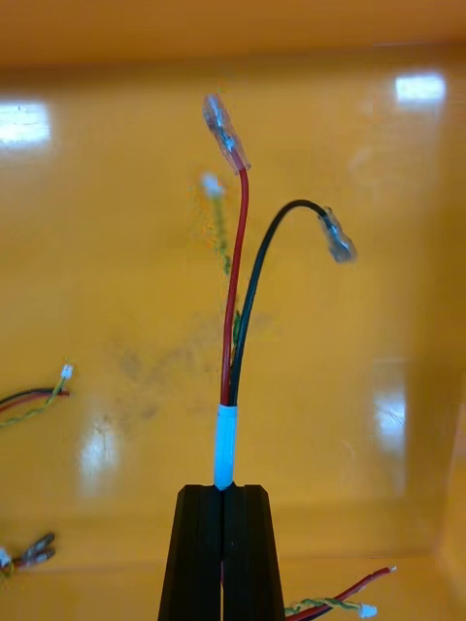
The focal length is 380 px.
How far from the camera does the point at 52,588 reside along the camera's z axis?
0.23 m

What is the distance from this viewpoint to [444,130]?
15.3 centimetres

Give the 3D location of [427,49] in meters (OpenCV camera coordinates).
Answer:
(0.077, -0.099, 0.143)

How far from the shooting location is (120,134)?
0.500 ft

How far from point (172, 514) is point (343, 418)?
0.11 metres

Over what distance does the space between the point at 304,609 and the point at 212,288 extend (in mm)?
192

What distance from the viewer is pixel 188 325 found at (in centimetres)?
18.1

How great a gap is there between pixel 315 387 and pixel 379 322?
0.147ft

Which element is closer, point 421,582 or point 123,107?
point 123,107

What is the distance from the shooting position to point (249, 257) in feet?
0.56

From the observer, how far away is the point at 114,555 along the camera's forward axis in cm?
23.2

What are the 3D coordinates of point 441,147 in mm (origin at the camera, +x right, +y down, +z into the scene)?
(89, -67, 155)

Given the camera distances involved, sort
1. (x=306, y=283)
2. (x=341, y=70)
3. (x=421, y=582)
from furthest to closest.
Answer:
(x=421, y=582), (x=306, y=283), (x=341, y=70)

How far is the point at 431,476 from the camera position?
21.4 cm

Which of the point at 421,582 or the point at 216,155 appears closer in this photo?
the point at 216,155

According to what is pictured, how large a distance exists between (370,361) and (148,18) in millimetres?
165

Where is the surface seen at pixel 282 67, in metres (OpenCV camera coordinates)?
(0.022, -0.093, 0.145)

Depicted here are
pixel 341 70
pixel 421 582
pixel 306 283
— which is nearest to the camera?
pixel 341 70

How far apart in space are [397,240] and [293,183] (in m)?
0.05

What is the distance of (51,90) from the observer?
0.15 m

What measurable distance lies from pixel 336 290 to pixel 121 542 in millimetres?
194

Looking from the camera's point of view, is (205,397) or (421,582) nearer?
(205,397)

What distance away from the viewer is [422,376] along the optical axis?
0.628 ft
